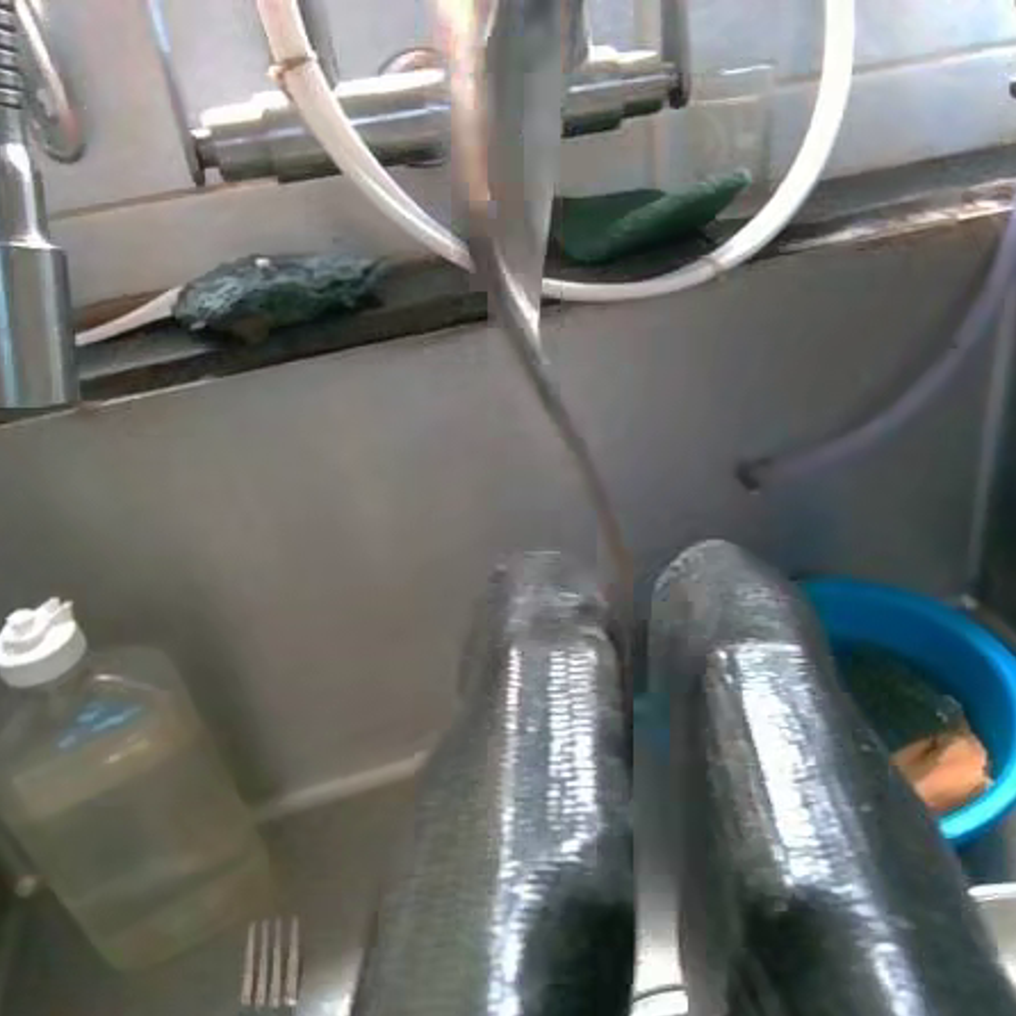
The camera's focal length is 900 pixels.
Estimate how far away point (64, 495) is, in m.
0.328
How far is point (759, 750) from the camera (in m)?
0.063
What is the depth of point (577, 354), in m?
0.364
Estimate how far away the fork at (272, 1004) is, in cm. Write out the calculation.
True size: about 2.2 cm
Edge pixels: (240, 1001), (295, 1007)
Apparent size = sqrt((295 - 240)^2 + (1007 - 1001)^2) = 55 px
Distance = focal length * true size / apparent size = 900 * 2.2 / 55 = 36.0 cm
